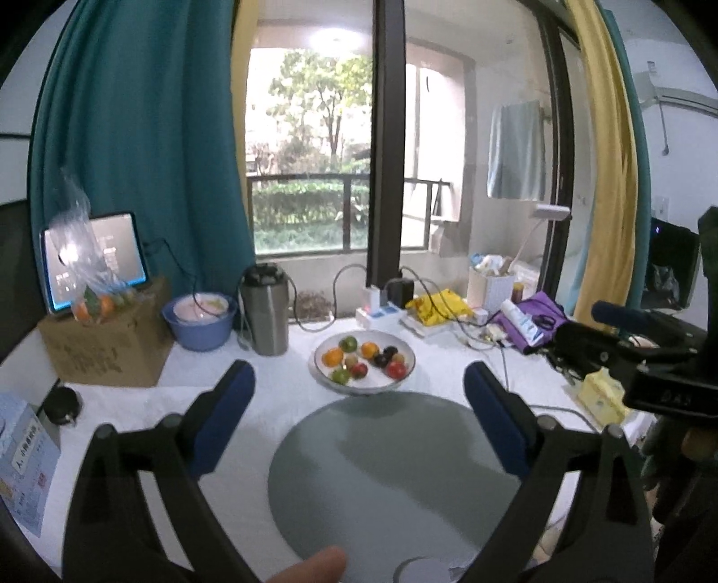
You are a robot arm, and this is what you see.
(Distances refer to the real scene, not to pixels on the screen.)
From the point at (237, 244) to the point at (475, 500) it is 558 millimetres.
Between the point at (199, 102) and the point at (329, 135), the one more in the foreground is the point at (199, 102).
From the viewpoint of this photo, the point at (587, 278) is 807 millimetres away.
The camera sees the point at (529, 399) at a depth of 372 millimetres.
